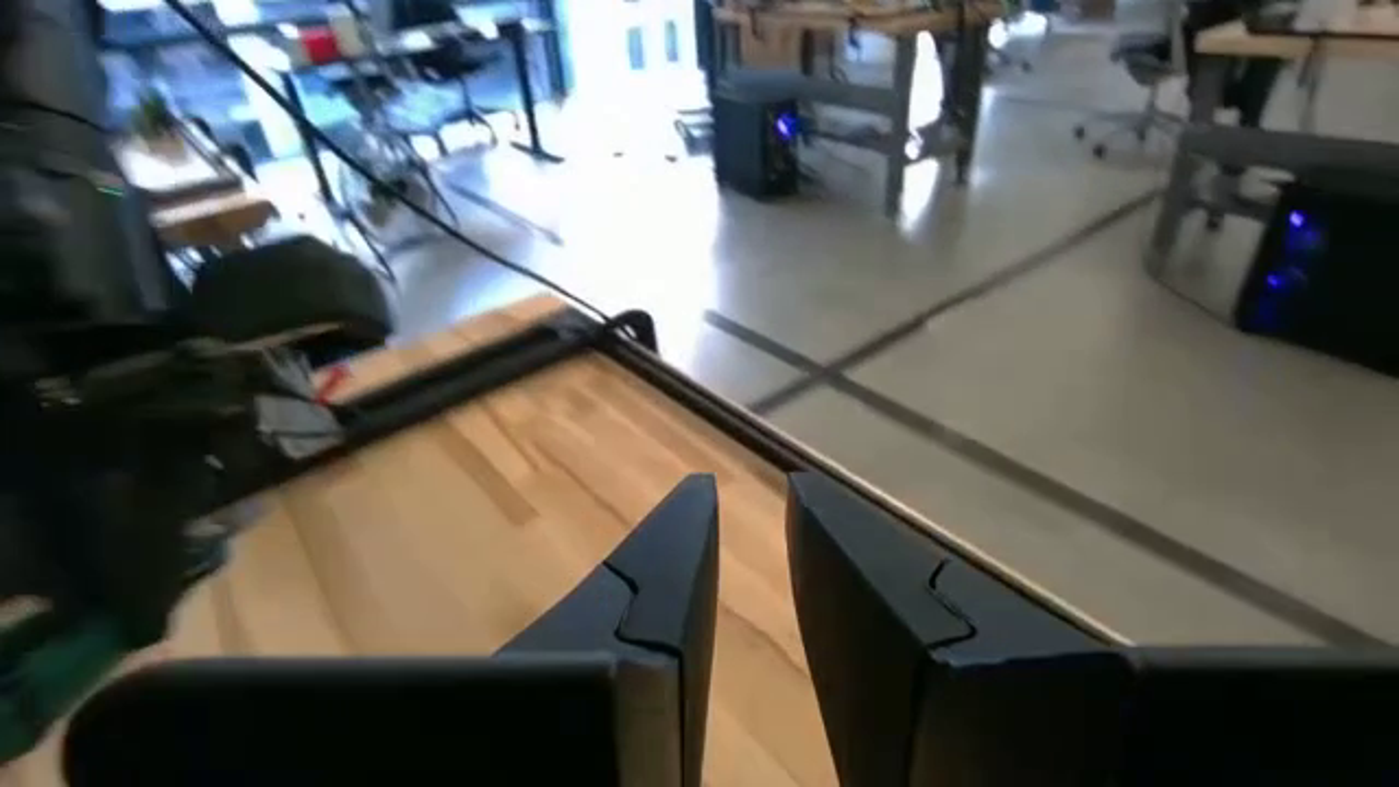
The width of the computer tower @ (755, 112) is 42.7 centimetres.
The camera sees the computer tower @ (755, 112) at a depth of 341.2 centimetres.
